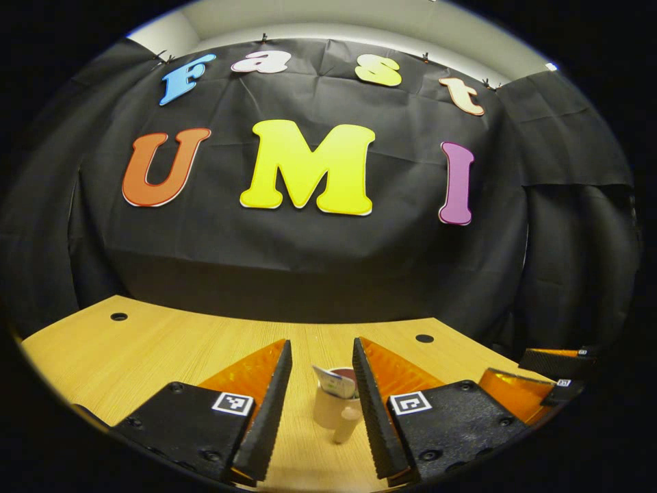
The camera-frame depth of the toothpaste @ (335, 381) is 7in.
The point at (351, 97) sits 21in from the camera.
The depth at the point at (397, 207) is 22in.
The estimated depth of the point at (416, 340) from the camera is 19in.
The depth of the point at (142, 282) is 18in.
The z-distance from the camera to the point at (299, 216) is 21in.
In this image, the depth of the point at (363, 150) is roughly 21in.
